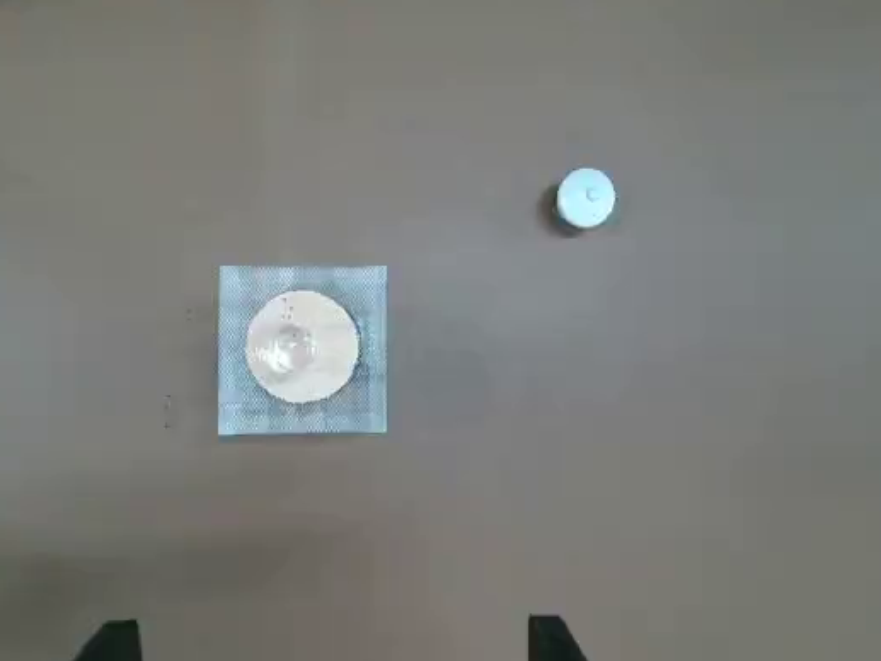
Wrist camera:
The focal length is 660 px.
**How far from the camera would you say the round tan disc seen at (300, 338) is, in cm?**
48.7 cm.

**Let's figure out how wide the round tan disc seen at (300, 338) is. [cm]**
8.2 cm.

